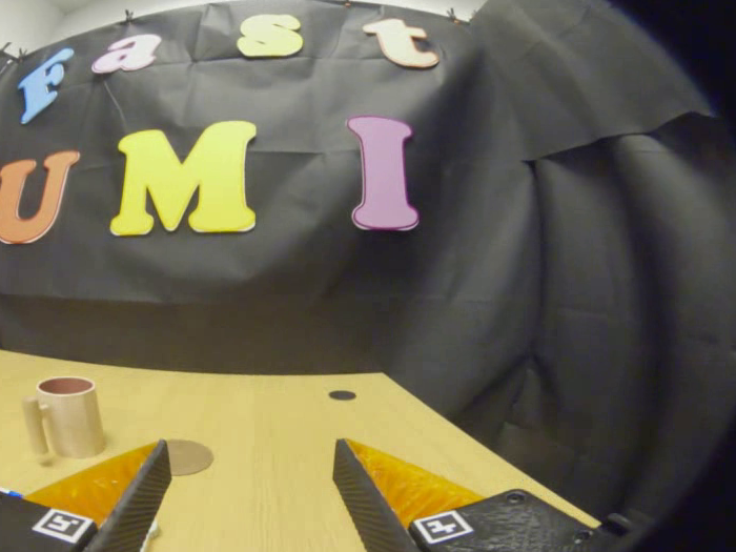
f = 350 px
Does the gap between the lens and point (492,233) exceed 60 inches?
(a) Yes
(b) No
b
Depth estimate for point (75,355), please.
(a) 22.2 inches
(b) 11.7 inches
a
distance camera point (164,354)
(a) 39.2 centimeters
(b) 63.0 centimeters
b
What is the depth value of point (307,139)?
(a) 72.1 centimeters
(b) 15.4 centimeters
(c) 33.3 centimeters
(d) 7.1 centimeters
a
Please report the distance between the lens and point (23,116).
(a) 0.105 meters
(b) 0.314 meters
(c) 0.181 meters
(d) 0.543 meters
d
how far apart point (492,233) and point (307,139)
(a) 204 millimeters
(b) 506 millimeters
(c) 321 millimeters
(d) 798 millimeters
b
